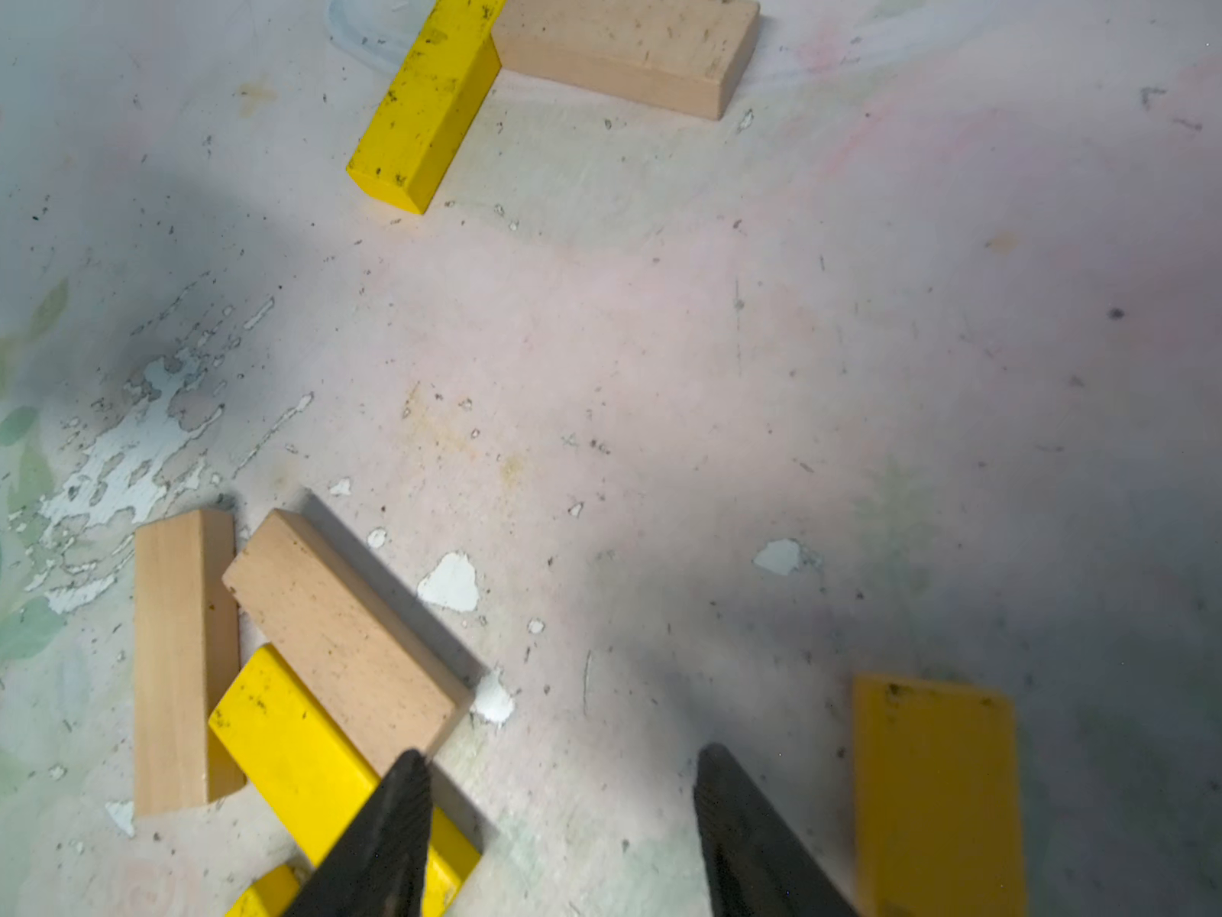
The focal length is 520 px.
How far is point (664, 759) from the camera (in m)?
0.144
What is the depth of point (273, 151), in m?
0.229
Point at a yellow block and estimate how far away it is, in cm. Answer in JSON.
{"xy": [937, 813], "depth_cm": 11.5}
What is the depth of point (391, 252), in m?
0.202
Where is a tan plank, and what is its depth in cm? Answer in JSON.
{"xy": [189, 660], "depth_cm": 17.3}
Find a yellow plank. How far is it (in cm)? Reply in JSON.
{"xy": [448, 71], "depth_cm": 19.2}
